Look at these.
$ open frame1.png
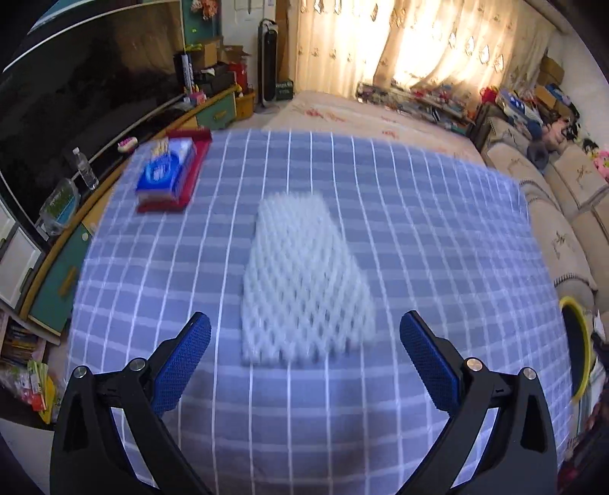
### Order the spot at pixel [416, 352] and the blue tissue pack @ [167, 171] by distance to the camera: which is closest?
It looks like the spot at pixel [416, 352] is nearer.

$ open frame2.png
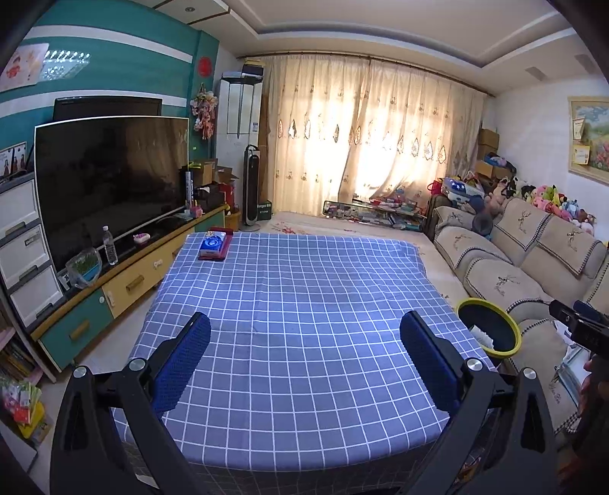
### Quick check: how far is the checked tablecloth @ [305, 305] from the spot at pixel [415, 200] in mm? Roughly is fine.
Looks like 2901 mm.

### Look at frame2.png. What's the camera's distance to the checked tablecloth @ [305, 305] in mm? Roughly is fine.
428 mm from the camera.

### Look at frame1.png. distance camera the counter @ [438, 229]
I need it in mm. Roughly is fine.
213 mm.

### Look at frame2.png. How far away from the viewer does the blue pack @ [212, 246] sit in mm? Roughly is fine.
The depth is 541 mm.

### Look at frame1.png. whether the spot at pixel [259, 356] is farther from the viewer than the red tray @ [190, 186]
No

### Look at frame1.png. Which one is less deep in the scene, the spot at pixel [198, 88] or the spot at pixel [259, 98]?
The spot at pixel [198, 88] is nearer.

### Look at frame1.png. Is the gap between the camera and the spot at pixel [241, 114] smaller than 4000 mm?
Yes

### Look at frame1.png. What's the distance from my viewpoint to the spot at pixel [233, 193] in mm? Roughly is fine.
220 mm from the camera.

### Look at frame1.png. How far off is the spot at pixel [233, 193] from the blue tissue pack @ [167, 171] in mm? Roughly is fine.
About 73 mm.

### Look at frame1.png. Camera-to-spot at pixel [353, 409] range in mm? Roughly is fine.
It's roughly 121 mm from the lens.

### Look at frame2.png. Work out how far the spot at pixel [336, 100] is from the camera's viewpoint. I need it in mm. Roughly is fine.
About 2500 mm.

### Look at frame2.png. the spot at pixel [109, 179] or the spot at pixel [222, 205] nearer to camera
The spot at pixel [109, 179] is closest.

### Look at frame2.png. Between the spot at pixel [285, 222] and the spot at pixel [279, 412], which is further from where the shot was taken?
The spot at pixel [285, 222] is deeper.

